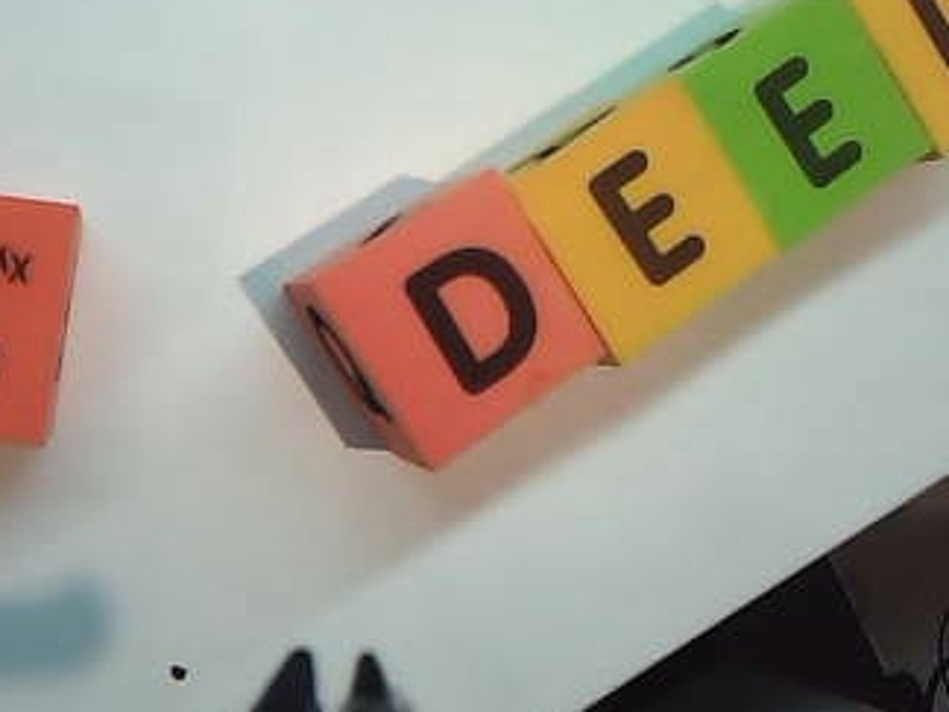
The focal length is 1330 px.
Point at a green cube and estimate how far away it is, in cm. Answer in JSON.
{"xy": [801, 98], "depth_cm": 32.5}
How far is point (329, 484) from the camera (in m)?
0.338
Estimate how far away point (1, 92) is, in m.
0.326
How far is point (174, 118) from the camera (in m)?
0.336
